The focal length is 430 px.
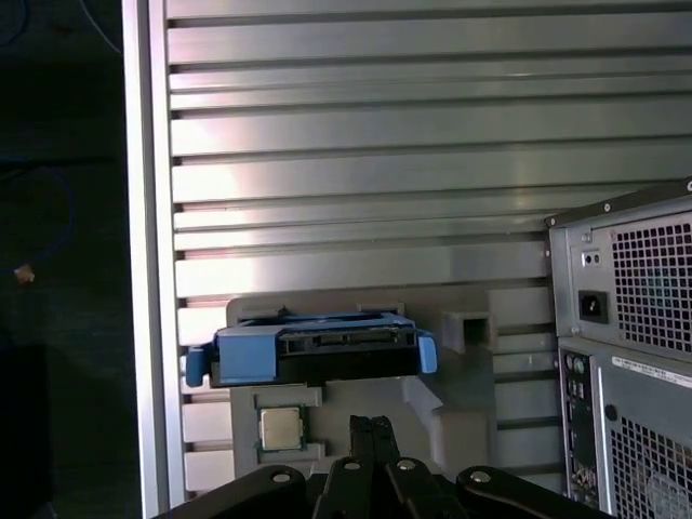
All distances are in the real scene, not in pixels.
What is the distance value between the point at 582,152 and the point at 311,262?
253 millimetres

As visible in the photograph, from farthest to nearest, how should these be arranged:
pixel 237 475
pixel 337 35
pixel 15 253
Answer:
pixel 15 253, pixel 337 35, pixel 237 475

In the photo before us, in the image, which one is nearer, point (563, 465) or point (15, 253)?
point (563, 465)

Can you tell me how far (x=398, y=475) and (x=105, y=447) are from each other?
128.8cm

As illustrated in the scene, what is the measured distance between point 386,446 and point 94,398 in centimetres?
124.7

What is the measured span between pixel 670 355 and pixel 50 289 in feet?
4.382

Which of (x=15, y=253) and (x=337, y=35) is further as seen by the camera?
(x=15, y=253)

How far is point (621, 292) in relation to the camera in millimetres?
292

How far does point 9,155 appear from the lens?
1.154 m

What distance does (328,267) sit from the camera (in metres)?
0.358

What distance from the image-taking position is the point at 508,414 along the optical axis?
1.178 feet

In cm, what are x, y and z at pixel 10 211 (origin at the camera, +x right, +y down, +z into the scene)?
(-91.4, -14.3, 115.0)

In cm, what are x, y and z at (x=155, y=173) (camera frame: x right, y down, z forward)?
(-16.1, -7.6, 35.9)

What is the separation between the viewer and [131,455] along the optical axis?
1127mm

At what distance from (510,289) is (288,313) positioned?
7.43 inches

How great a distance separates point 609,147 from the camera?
37.0 cm

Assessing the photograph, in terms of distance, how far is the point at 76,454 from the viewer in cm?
112.4

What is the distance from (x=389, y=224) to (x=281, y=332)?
17.7 cm

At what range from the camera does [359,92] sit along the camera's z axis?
36.4 centimetres

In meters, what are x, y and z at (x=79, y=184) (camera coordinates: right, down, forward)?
(-0.725, -0.217, 1.152)

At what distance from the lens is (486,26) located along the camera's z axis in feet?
1.212

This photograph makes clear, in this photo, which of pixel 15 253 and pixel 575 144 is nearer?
pixel 575 144

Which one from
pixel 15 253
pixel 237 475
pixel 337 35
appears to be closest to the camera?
pixel 237 475
